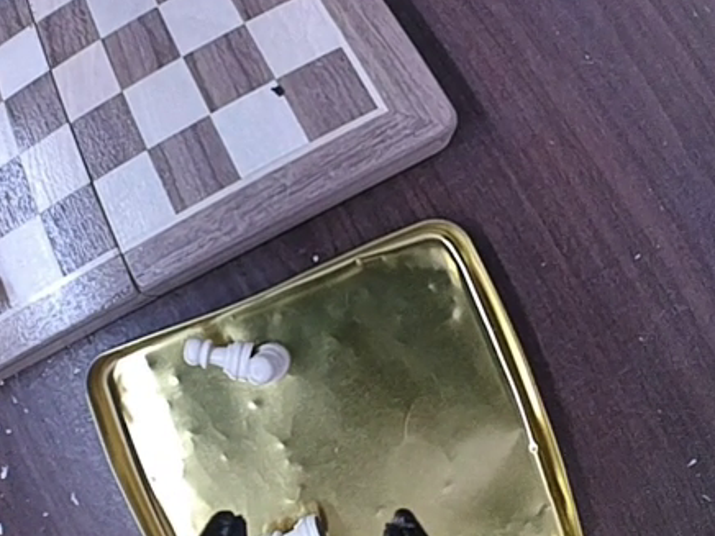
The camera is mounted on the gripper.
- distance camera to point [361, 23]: 21 centimetres
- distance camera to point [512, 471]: 23 centimetres
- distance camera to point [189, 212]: 21 centimetres
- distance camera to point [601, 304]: 24 centimetres
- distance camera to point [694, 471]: 23 centimetres
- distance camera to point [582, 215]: 24 centimetres
